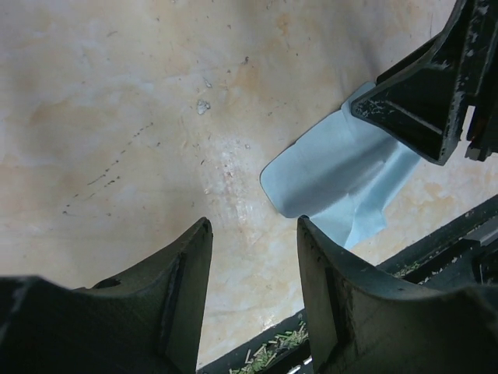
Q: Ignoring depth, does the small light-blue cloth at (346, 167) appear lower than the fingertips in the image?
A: no
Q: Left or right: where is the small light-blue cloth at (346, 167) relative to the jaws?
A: right
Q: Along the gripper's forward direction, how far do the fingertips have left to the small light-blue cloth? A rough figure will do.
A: 85 millimetres
